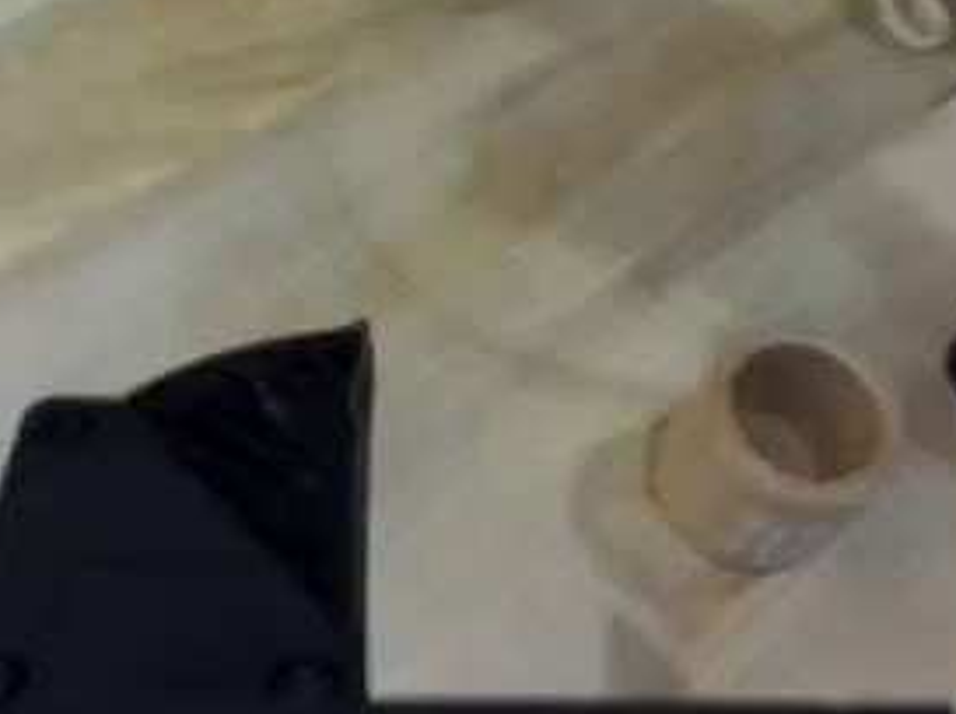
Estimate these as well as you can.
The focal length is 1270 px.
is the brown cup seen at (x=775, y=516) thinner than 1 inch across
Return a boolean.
false
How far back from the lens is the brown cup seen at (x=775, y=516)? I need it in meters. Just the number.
0.359
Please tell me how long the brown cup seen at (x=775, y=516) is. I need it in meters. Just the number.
0.072
